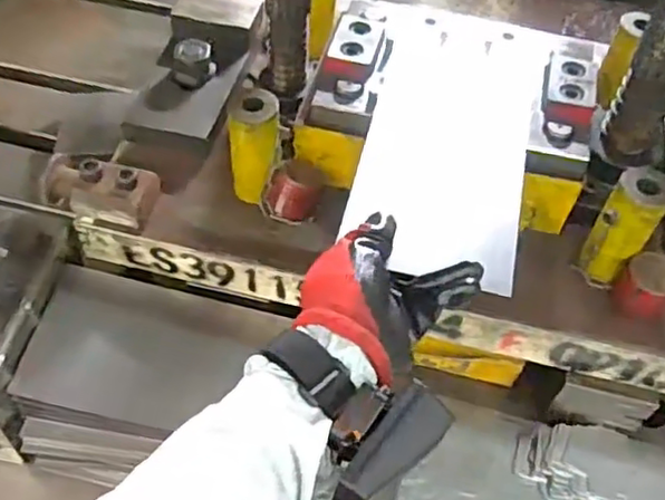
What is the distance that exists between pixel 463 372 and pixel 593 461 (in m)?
0.130

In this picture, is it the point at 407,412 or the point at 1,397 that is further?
the point at 1,397

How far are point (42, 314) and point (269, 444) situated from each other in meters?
0.303

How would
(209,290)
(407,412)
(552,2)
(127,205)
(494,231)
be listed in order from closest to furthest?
(407,412)
(494,231)
(127,205)
(209,290)
(552,2)

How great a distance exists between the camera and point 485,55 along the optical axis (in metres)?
0.622

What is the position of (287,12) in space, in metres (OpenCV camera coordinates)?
(-0.037, -0.193, 0.579)

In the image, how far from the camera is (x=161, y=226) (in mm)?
621

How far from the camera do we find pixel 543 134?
0.560 m

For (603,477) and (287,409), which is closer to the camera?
(287,409)

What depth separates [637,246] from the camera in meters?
0.547

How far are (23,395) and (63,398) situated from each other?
0.030 metres

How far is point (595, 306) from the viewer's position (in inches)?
23.07

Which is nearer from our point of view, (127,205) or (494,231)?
(494,231)

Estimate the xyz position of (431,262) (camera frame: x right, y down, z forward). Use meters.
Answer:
(0.067, 0.009, 0.486)

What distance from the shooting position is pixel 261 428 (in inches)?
13.91

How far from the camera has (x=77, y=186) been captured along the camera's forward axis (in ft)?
1.912

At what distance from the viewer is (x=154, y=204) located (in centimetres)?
61.3

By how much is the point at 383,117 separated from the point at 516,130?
10.6cm

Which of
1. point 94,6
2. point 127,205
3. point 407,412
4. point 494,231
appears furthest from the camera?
point 94,6

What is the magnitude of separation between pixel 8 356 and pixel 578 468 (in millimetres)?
465

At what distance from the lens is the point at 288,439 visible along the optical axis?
0.354 meters

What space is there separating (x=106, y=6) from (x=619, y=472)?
84.6 cm

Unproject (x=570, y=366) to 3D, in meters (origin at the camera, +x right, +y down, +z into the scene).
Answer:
(0.195, 0.095, 0.582)
